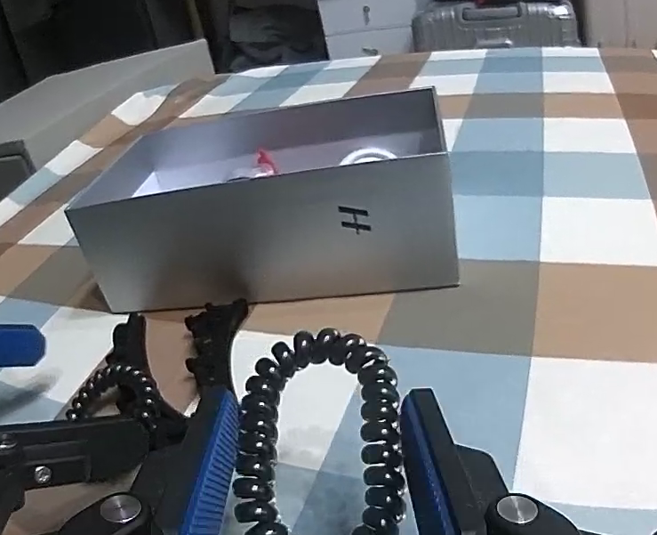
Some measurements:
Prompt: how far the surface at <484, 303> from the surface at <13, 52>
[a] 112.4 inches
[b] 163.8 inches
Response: a

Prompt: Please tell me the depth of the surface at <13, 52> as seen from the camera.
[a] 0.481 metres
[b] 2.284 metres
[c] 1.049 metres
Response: b

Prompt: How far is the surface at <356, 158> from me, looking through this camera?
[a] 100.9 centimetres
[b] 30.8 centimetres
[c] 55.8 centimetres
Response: b

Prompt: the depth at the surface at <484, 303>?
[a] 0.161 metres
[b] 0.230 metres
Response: b

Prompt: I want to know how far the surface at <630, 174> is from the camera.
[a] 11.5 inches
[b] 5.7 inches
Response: a

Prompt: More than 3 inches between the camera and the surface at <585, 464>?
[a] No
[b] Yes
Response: b

